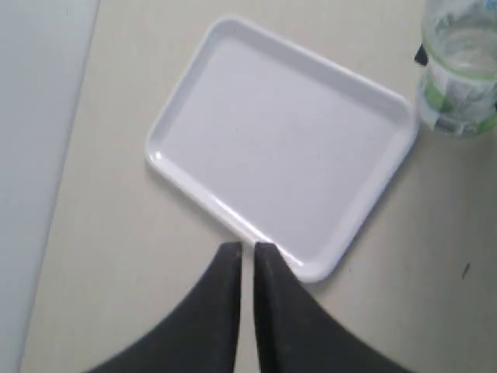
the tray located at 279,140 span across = 0.260 metres
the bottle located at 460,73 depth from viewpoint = 0.235 metres
